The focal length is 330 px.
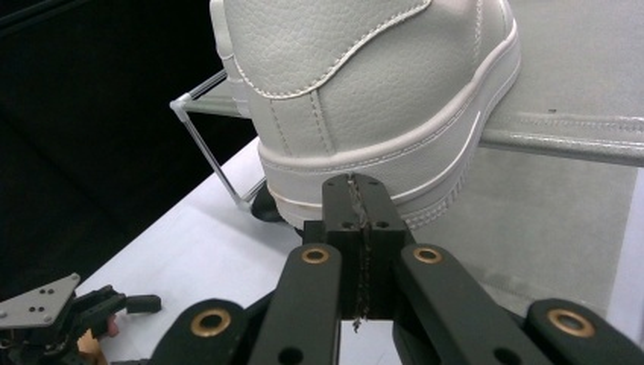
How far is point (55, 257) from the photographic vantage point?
112.3cm

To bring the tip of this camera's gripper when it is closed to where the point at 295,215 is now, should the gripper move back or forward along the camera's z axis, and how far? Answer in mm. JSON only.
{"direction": "forward", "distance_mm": 60}

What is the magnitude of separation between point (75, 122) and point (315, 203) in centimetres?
123.1

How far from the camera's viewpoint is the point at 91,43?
3.385 ft

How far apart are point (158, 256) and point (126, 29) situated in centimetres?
92.9

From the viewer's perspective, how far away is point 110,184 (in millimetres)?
1187

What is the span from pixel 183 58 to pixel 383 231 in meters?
1.357

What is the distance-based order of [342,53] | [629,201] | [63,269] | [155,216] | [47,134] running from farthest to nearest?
[155,216] → [63,269] → [47,134] → [629,201] → [342,53]

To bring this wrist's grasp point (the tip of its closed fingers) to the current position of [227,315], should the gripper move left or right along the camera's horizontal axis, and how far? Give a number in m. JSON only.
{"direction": "left", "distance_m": 0.025}

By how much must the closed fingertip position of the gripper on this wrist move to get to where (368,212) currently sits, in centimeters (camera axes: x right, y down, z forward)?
(0.3, 0.1, -2.6)

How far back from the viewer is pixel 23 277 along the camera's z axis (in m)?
1.069

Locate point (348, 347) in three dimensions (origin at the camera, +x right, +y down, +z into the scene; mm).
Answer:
(25, 155, 309)

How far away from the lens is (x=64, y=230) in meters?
1.125

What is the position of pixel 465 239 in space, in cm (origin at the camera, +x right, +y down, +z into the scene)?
(15.1, 6.0, 34.6)

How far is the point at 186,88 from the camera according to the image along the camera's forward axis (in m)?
1.274

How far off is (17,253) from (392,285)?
139.4 cm

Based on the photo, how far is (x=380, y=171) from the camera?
124mm

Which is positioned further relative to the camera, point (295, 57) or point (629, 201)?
point (629, 201)

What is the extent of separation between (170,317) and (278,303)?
0.425 m

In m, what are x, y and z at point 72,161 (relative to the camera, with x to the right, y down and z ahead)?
(-0.831, -0.067, 1.092)

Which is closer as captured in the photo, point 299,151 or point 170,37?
point 299,151

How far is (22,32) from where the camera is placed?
3.014ft

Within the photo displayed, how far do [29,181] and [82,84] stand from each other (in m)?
0.347

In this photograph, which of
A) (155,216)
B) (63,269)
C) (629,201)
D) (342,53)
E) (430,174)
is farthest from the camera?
(155,216)

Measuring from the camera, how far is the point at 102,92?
1.094 meters

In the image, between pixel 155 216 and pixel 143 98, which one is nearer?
pixel 143 98

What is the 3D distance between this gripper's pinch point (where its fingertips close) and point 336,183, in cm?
0.7
